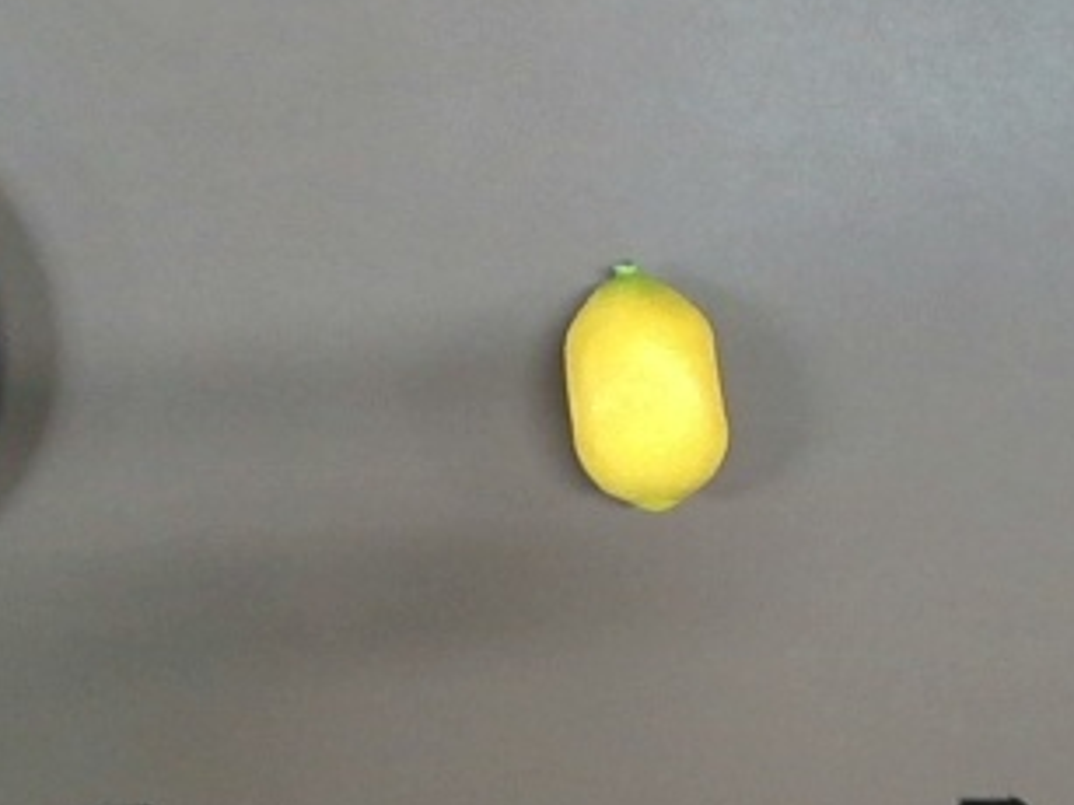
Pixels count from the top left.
[INFO] the lemon tip-to-tip length: 92 millimetres.
[INFO] the lemon width estimate: 55 millimetres.
